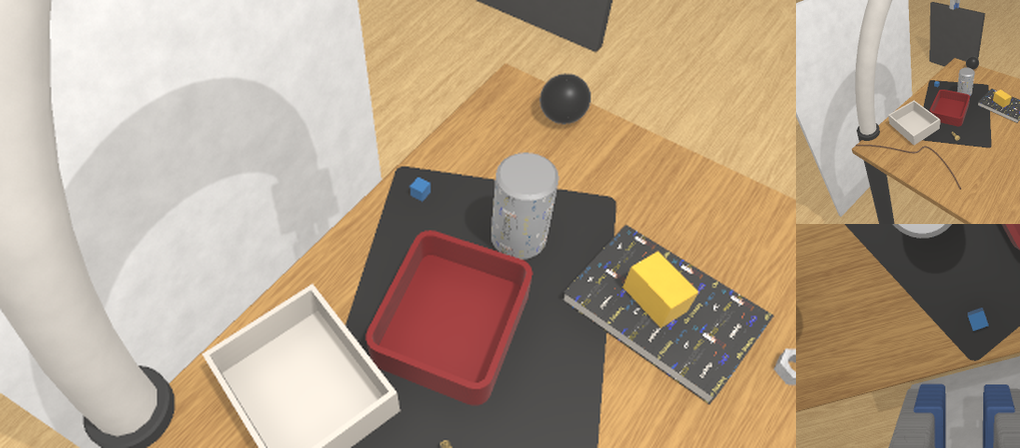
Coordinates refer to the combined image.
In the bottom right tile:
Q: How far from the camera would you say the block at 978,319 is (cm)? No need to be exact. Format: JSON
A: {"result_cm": 49}
